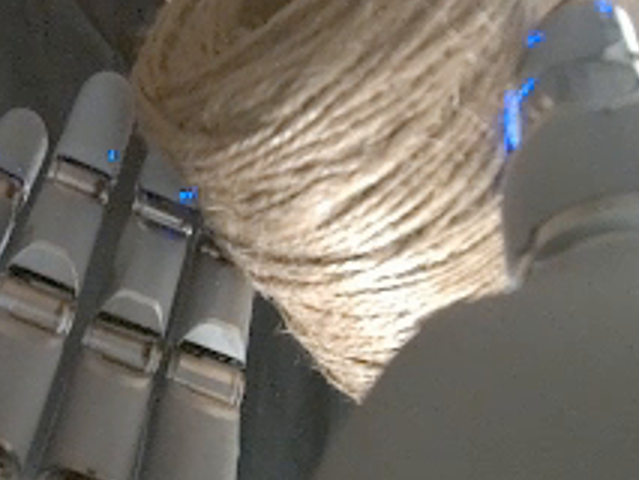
### Estimate depth: point (109, 340). Answer in cm.
11.4 centimetres.

### how far away is point (1, 316) from the camera in this shot
Answer in cm.
10.5 centimetres.

### What is the true 3D distance from point (103, 205) to point (394, 187)? Answer in cm.
5.7 centimetres.

